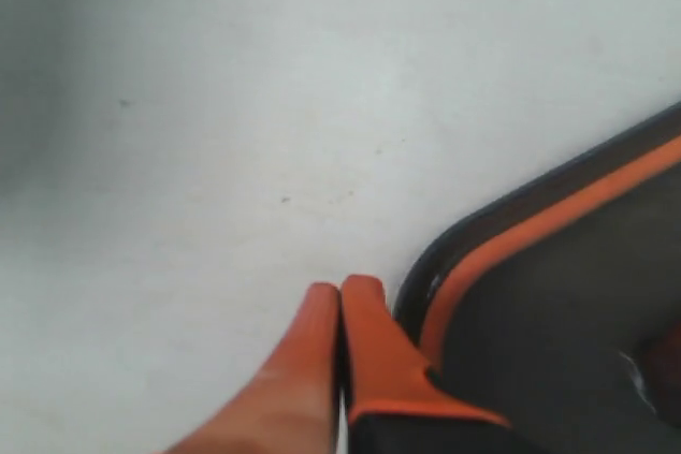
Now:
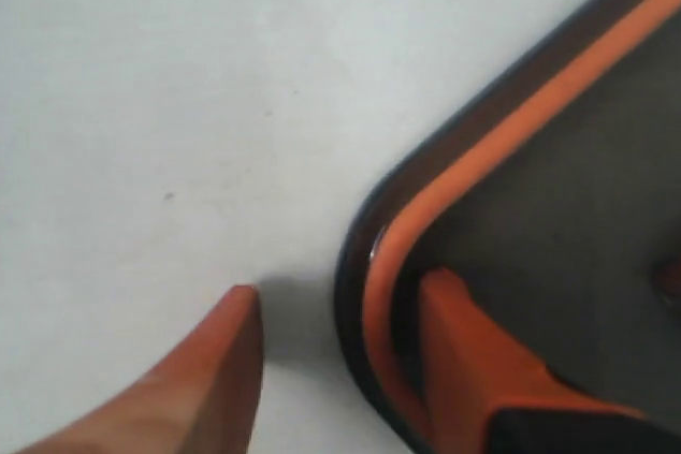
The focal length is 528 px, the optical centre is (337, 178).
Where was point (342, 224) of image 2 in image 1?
[413, 255]
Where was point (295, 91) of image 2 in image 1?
[403, 140]
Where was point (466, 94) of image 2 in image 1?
[532, 174]
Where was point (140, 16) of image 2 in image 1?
[299, 55]
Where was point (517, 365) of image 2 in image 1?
on the gripper
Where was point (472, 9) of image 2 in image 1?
[549, 110]
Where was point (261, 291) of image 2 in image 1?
[335, 295]
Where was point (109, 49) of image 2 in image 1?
[268, 74]
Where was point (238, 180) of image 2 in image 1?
[341, 200]
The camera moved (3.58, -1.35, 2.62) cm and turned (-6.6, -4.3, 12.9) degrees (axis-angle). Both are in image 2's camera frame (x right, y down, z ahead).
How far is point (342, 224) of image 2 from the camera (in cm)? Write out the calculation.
Same point in image 1: (413, 255)
Lens distortion: small
Without the rotation = (413, 255) rotated by (6.6, 4.3, -12.9) degrees = (462, 171)
Disparity in x = 462 - 342 = 120 px
Pixels from centre = 462 - 337 = 125 px
Depth = (focal length * move right - pixels from centre * move ahead) / disparity = (528 * 3.58 - 125 * 2.62) / 120 = (1890.24 - 327.5) / 120 = 1562.74 / 120 = 13.0 cm
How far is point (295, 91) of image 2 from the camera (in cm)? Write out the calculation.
Same point in image 1: (403, 140)
Lens distortion: small
Without the rotation = (403, 140) rotated by (6.6, 4.3, -12.9) degrees = (427, 59)
Disparity in x = 427 - 295 = 132 px
Pixels from centre = 427 - 337 = 90 px
Depth = (focal length * move right - pixels from centre * move ahead) / disparity = (528 * 3.58 - 90 * 2.62) / 132 = (1890.24 - 235.8) / 132 = 1654.44 / 132 = 12.5 cm
